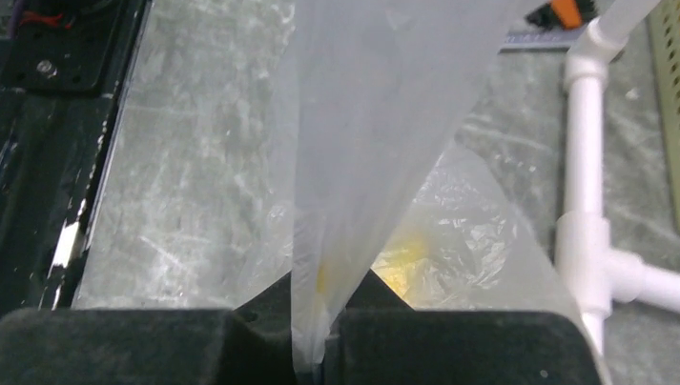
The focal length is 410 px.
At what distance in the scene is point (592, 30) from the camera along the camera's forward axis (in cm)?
32.7

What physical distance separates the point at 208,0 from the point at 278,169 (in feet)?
0.60

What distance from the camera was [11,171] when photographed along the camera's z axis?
0.29 metres

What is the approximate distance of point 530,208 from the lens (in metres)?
0.31

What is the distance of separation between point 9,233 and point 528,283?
1.136 ft

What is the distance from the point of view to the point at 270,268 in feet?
0.92

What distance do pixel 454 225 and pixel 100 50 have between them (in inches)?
12.07

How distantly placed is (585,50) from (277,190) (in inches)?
10.88

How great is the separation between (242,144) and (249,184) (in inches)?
1.35

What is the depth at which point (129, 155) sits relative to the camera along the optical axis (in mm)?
309

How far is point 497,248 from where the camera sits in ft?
0.92

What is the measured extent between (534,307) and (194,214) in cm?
23.8

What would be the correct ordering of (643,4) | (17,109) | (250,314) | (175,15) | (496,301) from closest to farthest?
(250,314) < (496,301) < (643,4) < (17,109) < (175,15)

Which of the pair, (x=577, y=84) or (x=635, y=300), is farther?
(x=577, y=84)

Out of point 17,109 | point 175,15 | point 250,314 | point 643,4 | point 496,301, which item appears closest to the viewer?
point 250,314

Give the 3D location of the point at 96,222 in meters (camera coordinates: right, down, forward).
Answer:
(-0.166, 0.021, 0.287)

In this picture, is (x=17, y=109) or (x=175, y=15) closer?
(x=17, y=109)

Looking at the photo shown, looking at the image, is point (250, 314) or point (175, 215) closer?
point (250, 314)

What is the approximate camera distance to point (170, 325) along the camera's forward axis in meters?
0.03

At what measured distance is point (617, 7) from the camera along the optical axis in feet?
0.99

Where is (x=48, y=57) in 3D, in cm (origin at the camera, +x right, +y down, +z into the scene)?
(-22.8, -10.5, 32.8)

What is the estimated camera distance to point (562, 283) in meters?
0.27

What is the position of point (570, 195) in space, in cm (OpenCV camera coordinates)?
(16.8, 0.2, 29.4)
